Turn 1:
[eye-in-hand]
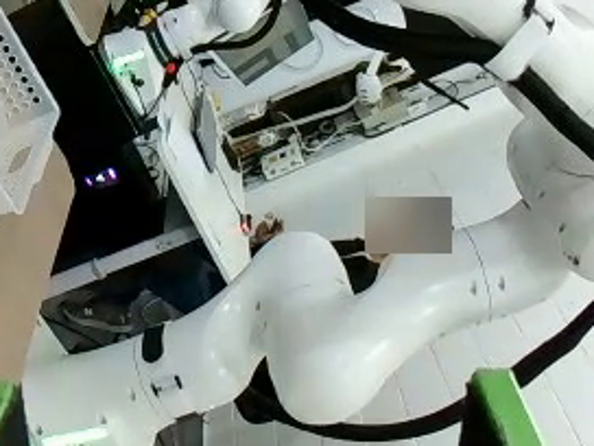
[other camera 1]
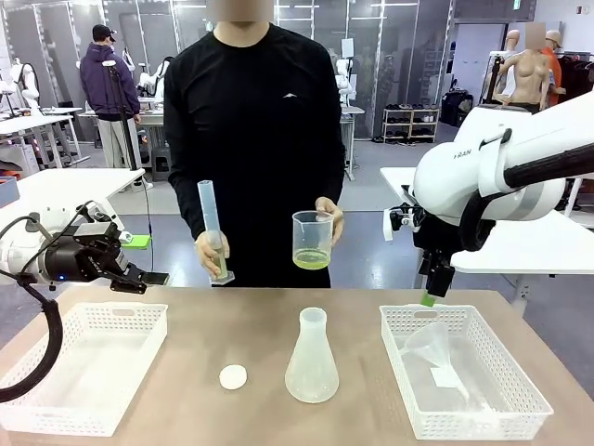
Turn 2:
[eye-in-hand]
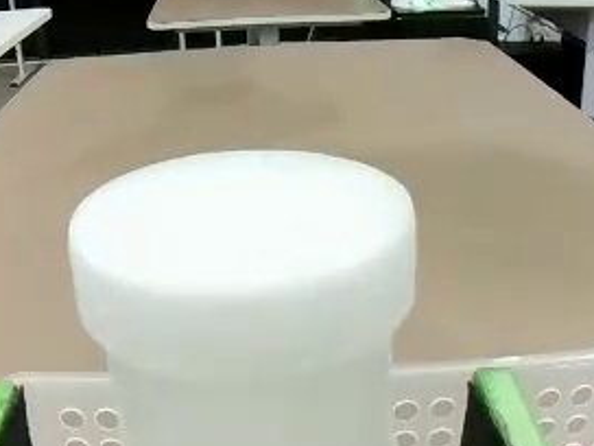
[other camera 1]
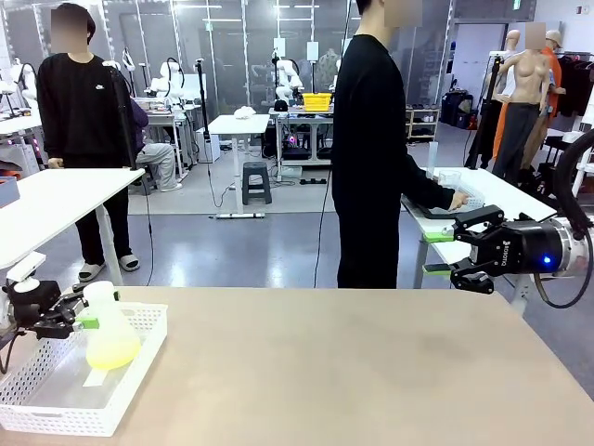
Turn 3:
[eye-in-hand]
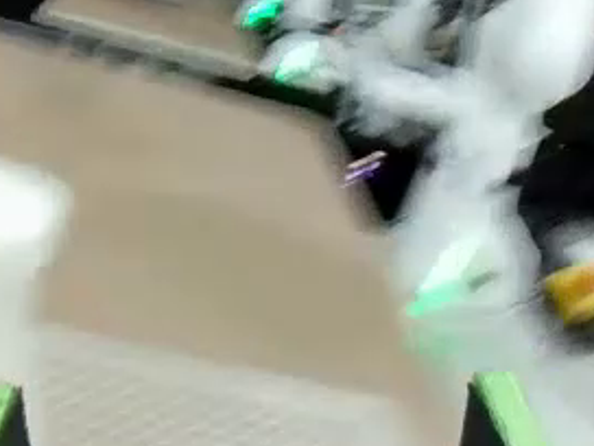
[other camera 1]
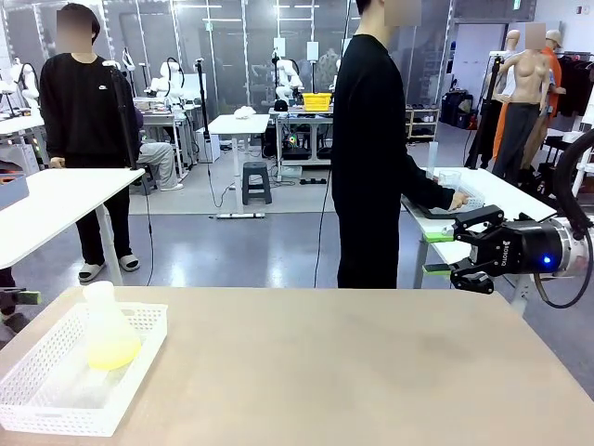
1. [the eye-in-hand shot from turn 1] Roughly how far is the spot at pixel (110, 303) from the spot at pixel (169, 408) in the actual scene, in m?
1.86 metres.
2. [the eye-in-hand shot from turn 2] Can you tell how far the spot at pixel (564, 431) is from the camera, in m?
0.25 metres.
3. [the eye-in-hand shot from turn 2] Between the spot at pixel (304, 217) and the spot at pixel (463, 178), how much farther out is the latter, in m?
0.47 metres.
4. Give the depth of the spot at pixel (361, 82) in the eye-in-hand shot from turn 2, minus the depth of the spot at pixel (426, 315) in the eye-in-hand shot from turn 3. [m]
-0.18 metres.
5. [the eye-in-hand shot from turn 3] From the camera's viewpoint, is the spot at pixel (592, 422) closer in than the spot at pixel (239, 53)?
Yes.
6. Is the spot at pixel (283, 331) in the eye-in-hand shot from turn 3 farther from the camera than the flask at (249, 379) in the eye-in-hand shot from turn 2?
Yes.
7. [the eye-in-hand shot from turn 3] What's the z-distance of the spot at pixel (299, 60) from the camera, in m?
2.14 metres.
